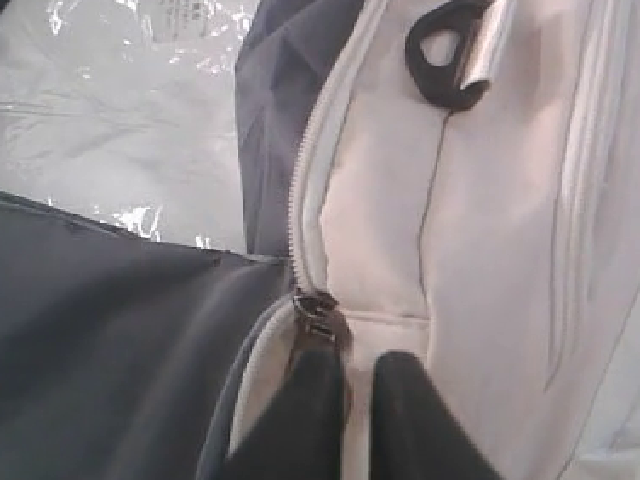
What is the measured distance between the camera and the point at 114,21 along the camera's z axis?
461 millimetres

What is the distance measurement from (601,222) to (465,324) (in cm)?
5.6

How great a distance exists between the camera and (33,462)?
0.335m

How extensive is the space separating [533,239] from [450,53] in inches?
3.02

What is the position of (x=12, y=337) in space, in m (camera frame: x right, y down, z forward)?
(-0.121, 0.038, 0.341)

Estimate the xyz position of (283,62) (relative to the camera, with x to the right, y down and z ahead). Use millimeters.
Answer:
(-14, -69, 321)

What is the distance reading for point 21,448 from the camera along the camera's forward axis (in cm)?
33.8

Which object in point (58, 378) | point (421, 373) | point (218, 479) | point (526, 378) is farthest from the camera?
point (58, 378)

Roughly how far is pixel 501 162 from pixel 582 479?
0.145 metres

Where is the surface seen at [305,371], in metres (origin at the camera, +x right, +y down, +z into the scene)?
(-0.002, 0.017, 0.108)

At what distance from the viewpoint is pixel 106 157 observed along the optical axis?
0.427 meters

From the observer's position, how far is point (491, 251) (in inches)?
9.26

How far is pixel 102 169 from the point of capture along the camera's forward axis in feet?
1.392

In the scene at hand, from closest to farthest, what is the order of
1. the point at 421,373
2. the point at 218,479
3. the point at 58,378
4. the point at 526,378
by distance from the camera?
the point at 218,479, the point at 421,373, the point at 526,378, the point at 58,378

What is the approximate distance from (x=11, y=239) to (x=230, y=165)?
0.103 meters

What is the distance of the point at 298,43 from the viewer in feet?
1.039

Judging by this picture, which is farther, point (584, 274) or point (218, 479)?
point (584, 274)

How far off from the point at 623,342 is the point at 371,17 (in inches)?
6.91

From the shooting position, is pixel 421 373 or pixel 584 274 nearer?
pixel 421 373

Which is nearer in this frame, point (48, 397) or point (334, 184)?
point (334, 184)

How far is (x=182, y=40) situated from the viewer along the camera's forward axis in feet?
1.444

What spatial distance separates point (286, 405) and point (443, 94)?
188mm

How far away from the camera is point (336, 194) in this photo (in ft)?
0.810
